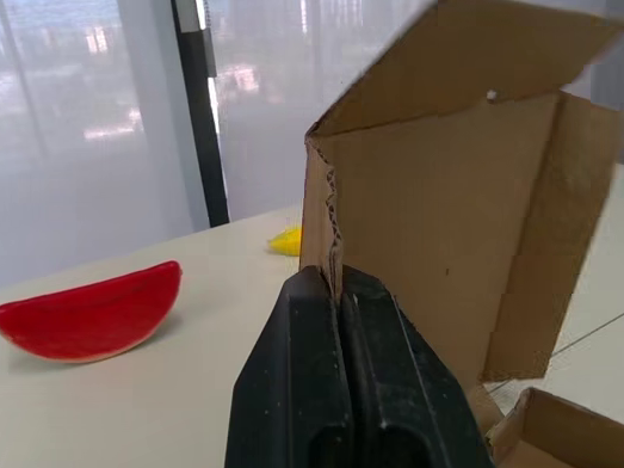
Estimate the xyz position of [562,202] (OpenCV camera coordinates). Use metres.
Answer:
(0.115, -0.015, 0.221)

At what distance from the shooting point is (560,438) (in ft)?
0.837

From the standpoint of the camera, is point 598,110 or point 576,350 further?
point 576,350

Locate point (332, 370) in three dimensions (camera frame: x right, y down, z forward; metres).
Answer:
(0.003, 0.018, 0.063)

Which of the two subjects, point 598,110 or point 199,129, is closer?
point 598,110

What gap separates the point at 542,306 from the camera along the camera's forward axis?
24.6cm

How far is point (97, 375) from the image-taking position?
0.352 metres

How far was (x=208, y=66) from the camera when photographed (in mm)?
684

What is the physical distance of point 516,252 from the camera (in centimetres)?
23.6

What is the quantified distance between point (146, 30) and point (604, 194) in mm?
614

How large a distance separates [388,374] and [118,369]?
0.347 metres

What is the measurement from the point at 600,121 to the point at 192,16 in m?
0.594

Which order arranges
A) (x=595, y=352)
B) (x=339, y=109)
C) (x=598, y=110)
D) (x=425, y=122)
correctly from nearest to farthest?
(x=339, y=109) < (x=425, y=122) < (x=598, y=110) < (x=595, y=352)

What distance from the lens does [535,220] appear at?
0.745 feet

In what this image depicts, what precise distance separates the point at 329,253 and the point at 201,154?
68.6 centimetres

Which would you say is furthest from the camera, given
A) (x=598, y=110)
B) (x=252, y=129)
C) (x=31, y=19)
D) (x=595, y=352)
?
(x=252, y=129)

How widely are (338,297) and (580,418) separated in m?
0.234

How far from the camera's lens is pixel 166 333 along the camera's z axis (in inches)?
15.59

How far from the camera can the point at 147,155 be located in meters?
0.691

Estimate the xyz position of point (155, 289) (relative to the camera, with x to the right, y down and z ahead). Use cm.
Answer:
(-12.5, 4.5, 37.0)

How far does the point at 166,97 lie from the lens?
68.1 cm

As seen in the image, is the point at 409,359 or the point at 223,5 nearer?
the point at 409,359

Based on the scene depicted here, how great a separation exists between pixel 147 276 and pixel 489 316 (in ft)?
0.823
